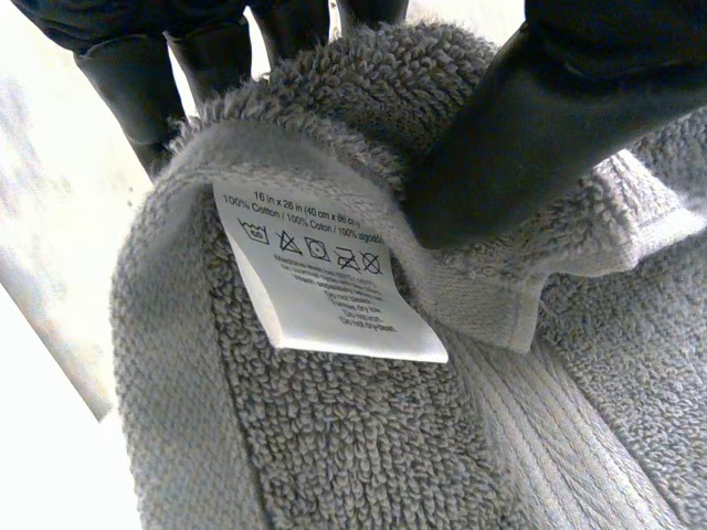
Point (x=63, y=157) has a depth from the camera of 505 mm.
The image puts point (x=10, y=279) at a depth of 515 mm.
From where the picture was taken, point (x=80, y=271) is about 534 mm away.
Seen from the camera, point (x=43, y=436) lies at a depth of 449 mm.
